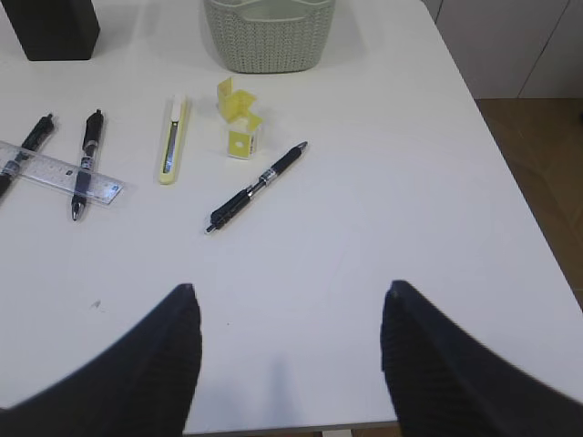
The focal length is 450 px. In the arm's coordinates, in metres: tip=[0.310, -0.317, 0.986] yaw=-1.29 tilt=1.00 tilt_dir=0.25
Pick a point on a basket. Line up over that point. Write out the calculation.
Basket: at (260, 35)
Going straight down, the gripper lands at: (269, 414)
Offset right in the picture: about -0.012 m
Offset up in the picture: about 0.379 m
Picture right, in the arm's axes = (cos(yaw), sin(yaw)) = (cos(-1.29), sin(-1.29)) = (0.277, -0.961)
Picture up, in the arm's axes = (-sin(yaw), cos(yaw)) = (0.961, 0.277)
Move = offset right * picture right + offset up * picture up = -0.012 * (0.277, -0.961) + 0.379 * (0.961, 0.277) = (0.361, 0.117) m
Target = tip + move = (0.310, -0.317) + (0.361, 0.117) = (0.671, -0.200) m
Length of the move = sqrt(0.361^2 + 0.117^2) = 0.379 m
Lined up already (within 0.02 m)? 0.379 >= 0.02, so no
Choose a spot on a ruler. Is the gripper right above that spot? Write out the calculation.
Ruler: at (56, 173)
Going straight down, the gripper lands at: (269, 414)
Offset right in the picture: about -0.200 m
Offset up in the picture: about 0.211 m
Picture right, in the arm's axes = (cos(yaw), sin(yaw)) = (cos(-1.29), sin(-1.29)) = (0.277, -0.961)
Picture up, in the arm's axes = (-sin(yaw), cos(yaw)) = (0.961, 0.277)
Move = offset right * picture right + offset up * picture up = -0.200 * (0.277, -0.961) + 0.211 * (0.961, 0.277) = (0.147, 0.251) m
Target = tip + move = (0.310, -0.317) + (0.147, 0.251) = (0.457, -0.066) m
Length of the move = sqrt(0.147^2 + 0.251^2) = 0.291 m
Lined up (within 0.02 m)? 0.291 >= 0.02, so no
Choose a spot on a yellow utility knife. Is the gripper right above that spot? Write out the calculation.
Yellow utility knife: at (177, 125)
Going straight down, the gripper lands at: (269, 414)
Offset right in the picture: about -0.099 m
Offset up in the picture: about 0.285 m
Picture right, in the arm's axes = (cos(yaw), sin(yaw)) = (cos(-1.29), sin(-1.29)) = (0.277, -0.961)
Picture up, in the arm's axes = (-sin(yaw), cos(yaw)) = (0.961, 0.277)
Move = offset right * picture right + offset up * picture up = -0.099 * (0.277, -0.961) + 0.285 * (0.961, 0.277) = (0.246, 0.174) m
Target = tip + move = (0.310, -0.317) + (0.246, 0.174) = (0.556, -0.143) m
Length of the move = sqrt(0.246^2 + 0.174^2) = 0.301 m
Lined up (within 0.02 m)? 0.301 >= 0.02, so no
